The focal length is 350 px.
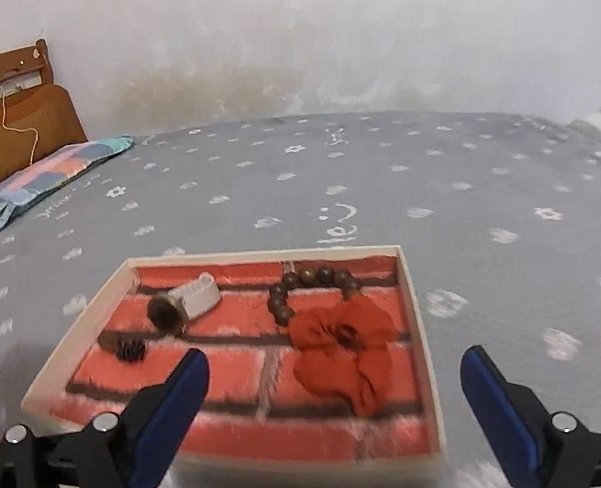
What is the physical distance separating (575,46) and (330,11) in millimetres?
1050

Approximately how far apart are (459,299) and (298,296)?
16.3 cm

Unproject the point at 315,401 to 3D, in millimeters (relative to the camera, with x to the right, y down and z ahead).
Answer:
(10, 116, 244)

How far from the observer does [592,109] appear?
3.575ft

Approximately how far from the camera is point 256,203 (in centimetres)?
60.6

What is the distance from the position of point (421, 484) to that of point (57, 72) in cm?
196.8

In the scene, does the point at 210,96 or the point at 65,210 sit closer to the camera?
the point at 65,210

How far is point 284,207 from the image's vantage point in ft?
1.891

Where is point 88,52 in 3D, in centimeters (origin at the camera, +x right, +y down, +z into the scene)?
(-99.4, -87.3, 123.5)

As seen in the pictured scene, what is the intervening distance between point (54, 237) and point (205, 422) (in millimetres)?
578

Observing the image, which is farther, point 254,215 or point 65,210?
point 65,210

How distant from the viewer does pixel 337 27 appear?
1.138 m

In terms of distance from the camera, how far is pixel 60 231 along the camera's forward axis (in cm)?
61.7

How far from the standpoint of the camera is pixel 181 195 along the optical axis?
0.695 metres

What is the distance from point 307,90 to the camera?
1276mm

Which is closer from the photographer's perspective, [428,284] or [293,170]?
[428,284]

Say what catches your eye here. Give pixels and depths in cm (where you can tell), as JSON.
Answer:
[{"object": "white-strap watch", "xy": [186, 302], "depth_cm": 31.9}, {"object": "brown bead bracelet", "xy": [313, 278]}, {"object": "red scrunchie", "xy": [350, 345], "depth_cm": 24.5}, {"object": "shallow cream tray", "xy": [416, 311], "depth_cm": 27.0}]

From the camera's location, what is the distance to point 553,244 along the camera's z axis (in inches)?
14.92
